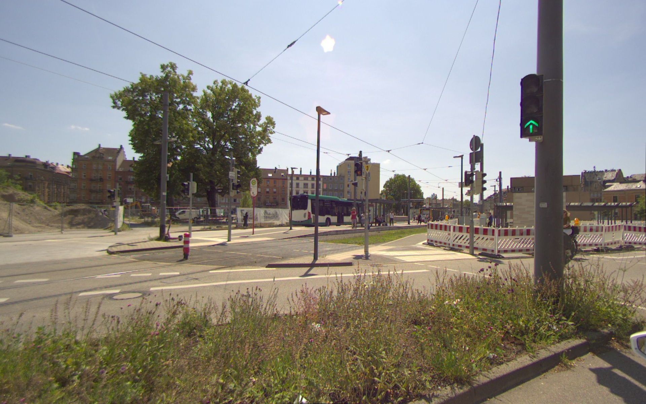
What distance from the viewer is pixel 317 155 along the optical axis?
10590mm

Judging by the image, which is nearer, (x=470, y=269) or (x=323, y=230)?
(x=470, y=269)

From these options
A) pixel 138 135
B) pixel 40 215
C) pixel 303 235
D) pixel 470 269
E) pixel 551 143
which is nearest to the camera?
pixel 551 143

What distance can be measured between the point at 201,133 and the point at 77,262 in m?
36.9

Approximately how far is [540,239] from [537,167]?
96 centimetres

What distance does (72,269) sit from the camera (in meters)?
8.26

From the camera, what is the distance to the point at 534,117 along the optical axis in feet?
14.5

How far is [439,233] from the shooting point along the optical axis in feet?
57.1

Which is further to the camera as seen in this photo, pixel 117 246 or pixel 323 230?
pixel 323 230

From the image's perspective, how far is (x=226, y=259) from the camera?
1039cm

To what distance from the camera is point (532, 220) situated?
4741mm

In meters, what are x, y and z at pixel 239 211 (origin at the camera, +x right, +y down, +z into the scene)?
(-8.59, 0.72, 33.19)

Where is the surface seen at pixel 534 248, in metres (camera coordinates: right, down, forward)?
(2.92, 0.59, 4.62)

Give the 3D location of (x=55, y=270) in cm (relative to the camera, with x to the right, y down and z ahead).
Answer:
(-662, 156, 812)

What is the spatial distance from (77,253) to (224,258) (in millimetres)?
5194

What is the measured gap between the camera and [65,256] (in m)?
10.7

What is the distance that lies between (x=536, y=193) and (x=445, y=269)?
4.45 metres

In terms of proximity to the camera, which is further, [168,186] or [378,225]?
[168,186]

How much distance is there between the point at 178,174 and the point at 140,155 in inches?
324

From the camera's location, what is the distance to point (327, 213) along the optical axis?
34.1m

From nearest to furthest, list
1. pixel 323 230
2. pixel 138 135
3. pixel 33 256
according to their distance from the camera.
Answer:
1. pixel 33 256
2. pixel 323 230
3. pixel 138 135

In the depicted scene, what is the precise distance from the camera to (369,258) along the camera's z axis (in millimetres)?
10756

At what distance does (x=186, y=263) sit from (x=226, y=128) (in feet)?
129
